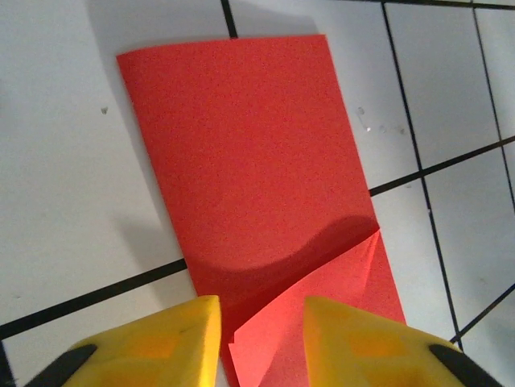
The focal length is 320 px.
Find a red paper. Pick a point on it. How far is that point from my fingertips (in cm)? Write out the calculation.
Where the fingertips would meet: pixel (260, 311), depth ≈ 9.4 cm
Red paper: pixel (245, 129), depth ≈ 12.8 cm
Forward = object depth − fingertip depth = 12.8 − 9.4 = 3.4 cm
Right of the fingertips ≈ -0.6 cm
Down from the fingertips ≈ -6.1 cm
Straight-line distance = √(forward² + right² + down²) = √(3.4² + (-0.6)² + (-6.1)²) = 7.0 cm
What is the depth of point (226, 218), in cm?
12.1
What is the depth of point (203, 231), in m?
0.12
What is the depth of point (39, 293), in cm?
9.2
